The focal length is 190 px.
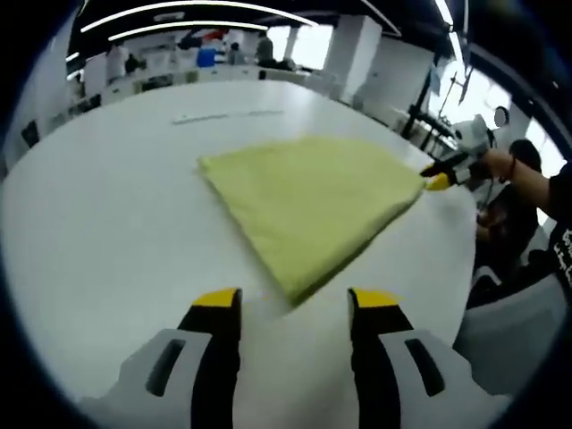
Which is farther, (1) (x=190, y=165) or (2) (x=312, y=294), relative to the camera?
(1) (x=190, y=165)

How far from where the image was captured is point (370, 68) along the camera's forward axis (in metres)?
3.264

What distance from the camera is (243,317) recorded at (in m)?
0.118

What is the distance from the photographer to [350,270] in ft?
0.548

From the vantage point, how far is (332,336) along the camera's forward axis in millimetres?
120

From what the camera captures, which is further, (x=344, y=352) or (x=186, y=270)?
(x=186, y=270)

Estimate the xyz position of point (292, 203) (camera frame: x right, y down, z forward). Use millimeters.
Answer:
(-1, -8, 208)

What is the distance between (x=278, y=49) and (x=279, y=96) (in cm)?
591.4

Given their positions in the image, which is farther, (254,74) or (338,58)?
(338,58)

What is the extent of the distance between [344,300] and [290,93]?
808 millimetres

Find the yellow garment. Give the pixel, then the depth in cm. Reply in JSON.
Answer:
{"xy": [313, 201], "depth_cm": 21.7}

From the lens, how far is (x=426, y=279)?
17.4cm

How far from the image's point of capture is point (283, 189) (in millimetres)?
220

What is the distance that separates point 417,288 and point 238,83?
0.967m

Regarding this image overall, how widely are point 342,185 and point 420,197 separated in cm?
18.2

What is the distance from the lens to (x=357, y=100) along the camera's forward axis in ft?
9.893

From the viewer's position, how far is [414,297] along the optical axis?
0.155 m

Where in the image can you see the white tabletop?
(107,241)

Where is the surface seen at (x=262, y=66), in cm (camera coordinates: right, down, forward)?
(-46.1, -214.3, 220.3)
